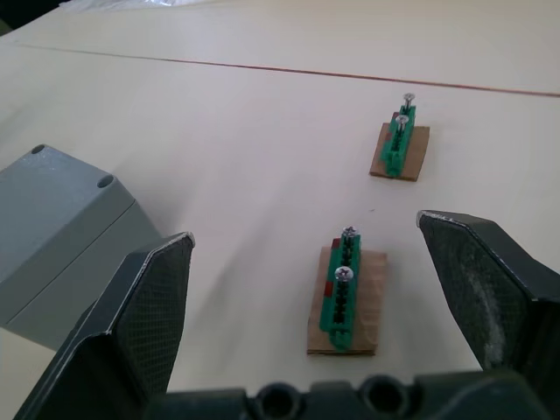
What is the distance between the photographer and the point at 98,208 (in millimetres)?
132

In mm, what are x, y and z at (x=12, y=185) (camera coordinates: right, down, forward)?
(-116, -9, 148)

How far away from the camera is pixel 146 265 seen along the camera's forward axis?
0.073 metres

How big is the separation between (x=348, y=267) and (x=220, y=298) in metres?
0.055

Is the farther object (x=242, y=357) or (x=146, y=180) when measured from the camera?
(x=146, y=180)

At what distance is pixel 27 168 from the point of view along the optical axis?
0.508 ft

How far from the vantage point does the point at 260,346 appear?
12.7cm

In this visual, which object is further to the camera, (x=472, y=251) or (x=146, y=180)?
(x=146, y=180)

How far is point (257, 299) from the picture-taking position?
14.0cm

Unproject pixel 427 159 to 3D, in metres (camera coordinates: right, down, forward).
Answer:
(0.075, -0.024, 0.172)

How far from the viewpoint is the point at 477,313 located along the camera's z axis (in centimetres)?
7.3

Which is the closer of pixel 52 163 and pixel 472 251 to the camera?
pixel 472 251

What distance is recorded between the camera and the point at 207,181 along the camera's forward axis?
19.3 cm

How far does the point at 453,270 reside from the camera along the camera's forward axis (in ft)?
0.276

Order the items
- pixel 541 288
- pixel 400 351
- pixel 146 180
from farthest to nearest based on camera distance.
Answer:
1. pixel 146 180
2. pixel 400 351
3. pixel 541 288

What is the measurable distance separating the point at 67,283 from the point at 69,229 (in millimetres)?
22

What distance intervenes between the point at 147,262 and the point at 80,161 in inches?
3.95

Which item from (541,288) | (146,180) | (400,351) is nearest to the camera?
(541,288)

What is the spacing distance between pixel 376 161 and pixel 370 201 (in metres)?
0.026

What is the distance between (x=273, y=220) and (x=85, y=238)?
8.1cm

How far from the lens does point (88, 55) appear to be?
0.387 m

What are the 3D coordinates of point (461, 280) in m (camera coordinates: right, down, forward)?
(0.043, 0.017, 0.080)

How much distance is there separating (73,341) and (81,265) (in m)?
0.087
